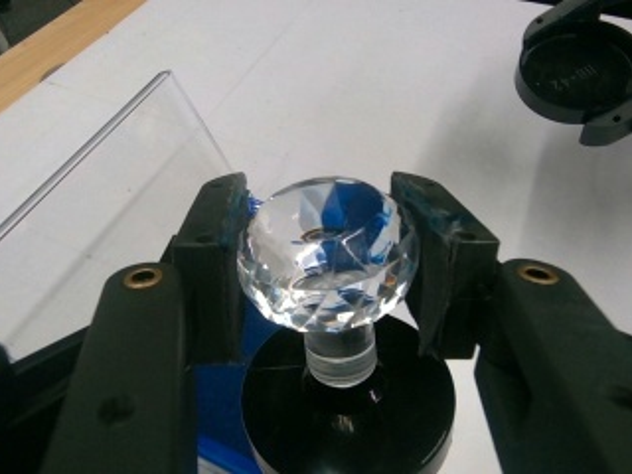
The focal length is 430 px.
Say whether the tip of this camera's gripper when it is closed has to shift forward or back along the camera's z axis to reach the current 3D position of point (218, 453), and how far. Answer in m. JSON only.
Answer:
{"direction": "forward", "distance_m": 0.068}

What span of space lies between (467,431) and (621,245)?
5.94 inches

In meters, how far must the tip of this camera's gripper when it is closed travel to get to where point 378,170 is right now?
0.191

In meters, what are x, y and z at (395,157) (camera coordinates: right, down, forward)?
(0.055, -0.055, 0.297)

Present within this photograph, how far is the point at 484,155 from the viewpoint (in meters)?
0.300

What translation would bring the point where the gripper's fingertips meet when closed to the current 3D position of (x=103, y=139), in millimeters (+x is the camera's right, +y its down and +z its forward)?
(-90, -37, 69)

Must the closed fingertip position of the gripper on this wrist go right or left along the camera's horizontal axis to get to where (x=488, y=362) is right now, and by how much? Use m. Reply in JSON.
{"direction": "right", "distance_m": 0.032}

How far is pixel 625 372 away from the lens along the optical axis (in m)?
0.058

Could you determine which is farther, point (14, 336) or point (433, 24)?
point (433, 24)

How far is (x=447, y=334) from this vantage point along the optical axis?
0.089 m

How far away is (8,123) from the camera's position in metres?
0.311

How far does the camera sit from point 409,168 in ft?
0.954

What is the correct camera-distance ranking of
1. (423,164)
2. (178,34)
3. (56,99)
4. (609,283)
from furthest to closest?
(178,34) > (56,99) > (423,164) > (609,283)

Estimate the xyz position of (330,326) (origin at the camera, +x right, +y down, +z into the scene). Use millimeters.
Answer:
(3, 18, 88)

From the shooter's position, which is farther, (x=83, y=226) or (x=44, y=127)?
(x=44, y=127)

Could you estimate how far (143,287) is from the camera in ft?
0.243

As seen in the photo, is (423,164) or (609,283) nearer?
(609,283)

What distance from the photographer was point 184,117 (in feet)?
0.713

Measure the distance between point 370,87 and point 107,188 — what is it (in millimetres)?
229

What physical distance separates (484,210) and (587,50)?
0.098 metres

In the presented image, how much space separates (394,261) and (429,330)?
0.055 ft

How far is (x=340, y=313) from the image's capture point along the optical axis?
0.288 ft

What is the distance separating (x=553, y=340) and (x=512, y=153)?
0.881 feet

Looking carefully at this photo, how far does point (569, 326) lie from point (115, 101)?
347 millimetres

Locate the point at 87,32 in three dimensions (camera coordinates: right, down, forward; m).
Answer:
(-0.223, -0.200, 0.406)

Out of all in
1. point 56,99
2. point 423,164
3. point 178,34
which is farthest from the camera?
point 178,34

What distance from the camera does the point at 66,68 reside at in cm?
35.1
